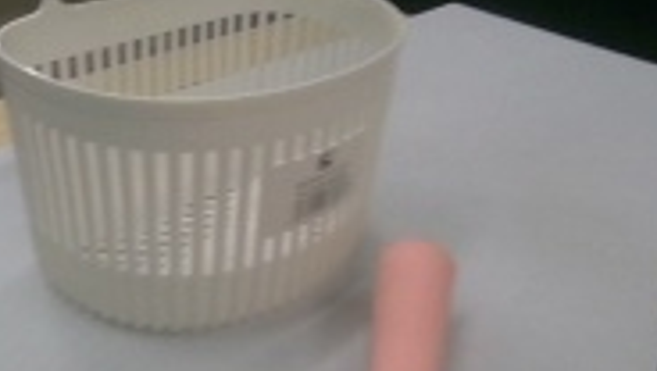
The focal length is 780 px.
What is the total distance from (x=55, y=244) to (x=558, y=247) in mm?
228

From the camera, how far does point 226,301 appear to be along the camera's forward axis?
0.287 meters

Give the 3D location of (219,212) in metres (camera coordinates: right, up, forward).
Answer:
(-0.038, -0.009, 0.263)

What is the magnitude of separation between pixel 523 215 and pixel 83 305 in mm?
219

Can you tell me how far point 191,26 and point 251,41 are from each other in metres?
0.033

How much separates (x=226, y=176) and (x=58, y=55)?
0.319 feet

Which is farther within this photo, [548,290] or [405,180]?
[405,180]

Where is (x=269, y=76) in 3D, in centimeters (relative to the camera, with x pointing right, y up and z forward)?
(-3.0, 5.2, 37.9)

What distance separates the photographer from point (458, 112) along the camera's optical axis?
49.7 cm

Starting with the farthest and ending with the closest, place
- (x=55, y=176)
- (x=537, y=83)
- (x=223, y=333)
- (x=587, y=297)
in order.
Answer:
(x=537, y=83) → (x=587, y=297) → (x=223, y=333) → (x=55, y=176)

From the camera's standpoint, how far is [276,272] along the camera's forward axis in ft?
0.964

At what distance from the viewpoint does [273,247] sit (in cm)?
28.5

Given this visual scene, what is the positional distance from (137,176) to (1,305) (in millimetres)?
96

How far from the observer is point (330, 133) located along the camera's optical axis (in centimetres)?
27.4

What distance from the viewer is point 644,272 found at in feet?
1.204

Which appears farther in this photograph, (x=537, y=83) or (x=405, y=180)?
(x=537, y=83)

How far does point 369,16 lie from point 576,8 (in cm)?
101.1

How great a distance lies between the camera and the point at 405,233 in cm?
37.3

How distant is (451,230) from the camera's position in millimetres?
381

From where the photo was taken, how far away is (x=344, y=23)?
13.90 inches

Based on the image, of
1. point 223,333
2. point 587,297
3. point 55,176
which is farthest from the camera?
point 587,297

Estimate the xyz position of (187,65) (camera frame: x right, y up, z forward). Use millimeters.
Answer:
(-65, 54, 353)

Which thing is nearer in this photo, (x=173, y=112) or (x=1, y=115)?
(x=173, y=112)
